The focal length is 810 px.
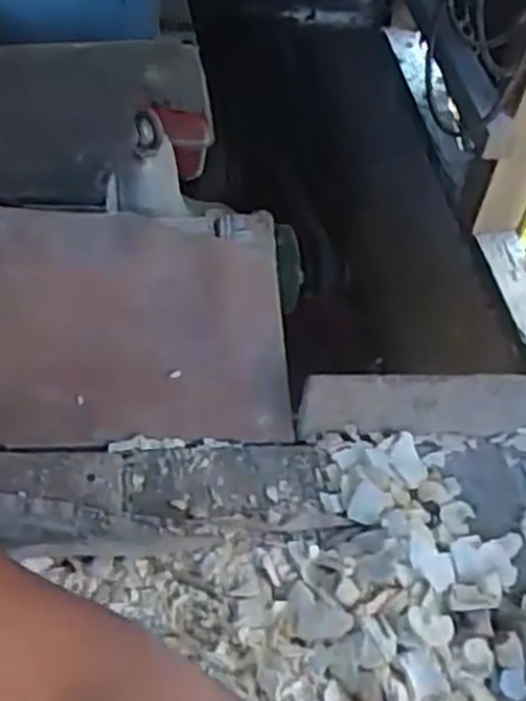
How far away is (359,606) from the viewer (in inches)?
23.36

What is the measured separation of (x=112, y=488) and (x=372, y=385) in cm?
22.7

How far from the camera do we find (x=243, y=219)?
2.493 ft

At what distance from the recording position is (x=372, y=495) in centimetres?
65.7

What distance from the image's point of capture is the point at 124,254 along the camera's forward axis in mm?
706

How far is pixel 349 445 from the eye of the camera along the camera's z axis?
2.261 ft

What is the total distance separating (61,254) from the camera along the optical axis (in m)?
0.70

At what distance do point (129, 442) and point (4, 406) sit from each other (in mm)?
104

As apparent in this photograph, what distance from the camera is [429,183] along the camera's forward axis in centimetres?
173.0

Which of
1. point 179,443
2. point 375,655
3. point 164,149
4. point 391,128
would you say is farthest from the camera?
point 391,128

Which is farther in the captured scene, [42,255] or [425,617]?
[42,255]

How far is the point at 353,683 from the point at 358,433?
0.20m

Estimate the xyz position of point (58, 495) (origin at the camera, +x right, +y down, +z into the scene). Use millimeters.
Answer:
(-155, 108, 618)

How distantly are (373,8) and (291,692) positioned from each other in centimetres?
140.9

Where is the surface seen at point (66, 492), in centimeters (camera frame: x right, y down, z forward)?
(-14.9, 10.7, 62.1)

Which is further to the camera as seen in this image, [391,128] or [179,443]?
[391,128]

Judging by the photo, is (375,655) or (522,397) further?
(522,397)

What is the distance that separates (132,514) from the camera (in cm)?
61.9

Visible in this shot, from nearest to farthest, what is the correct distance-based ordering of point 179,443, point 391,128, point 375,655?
point 375,655 < point 179,443 < point 391,128

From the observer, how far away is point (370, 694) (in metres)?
0.55

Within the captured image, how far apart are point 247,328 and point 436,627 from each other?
272 millimetres

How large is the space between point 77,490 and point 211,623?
0.14 meters

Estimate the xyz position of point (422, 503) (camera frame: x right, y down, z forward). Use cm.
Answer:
(12.7, 12.1, 66.9)
